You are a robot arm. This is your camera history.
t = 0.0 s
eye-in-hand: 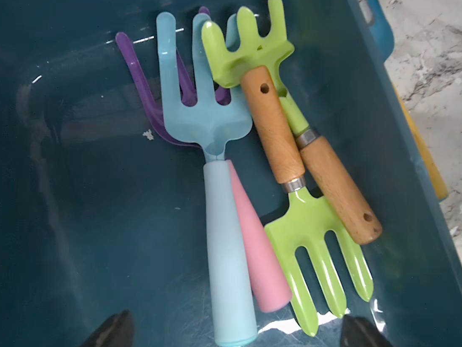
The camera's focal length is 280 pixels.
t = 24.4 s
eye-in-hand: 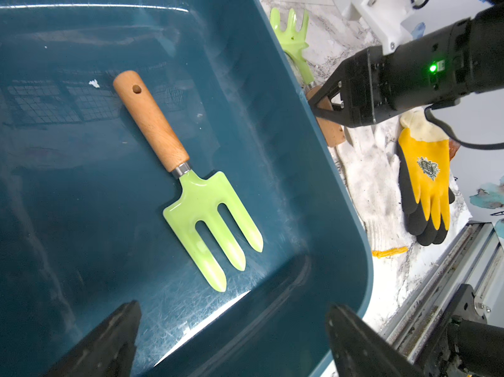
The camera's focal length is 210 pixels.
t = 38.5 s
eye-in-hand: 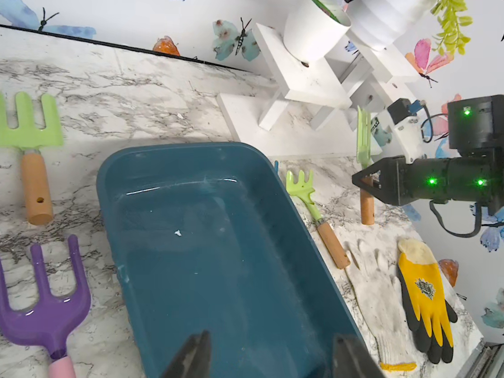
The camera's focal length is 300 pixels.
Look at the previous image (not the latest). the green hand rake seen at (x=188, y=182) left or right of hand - left
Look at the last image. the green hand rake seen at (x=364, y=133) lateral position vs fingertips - 14 cm to the right
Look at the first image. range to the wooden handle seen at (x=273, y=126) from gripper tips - 13 cm
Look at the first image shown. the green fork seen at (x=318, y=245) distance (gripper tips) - 14 cm
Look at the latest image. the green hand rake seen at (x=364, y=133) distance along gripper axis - 37 cm
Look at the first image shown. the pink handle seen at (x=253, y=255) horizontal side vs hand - right
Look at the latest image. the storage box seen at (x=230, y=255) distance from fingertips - 34 cm
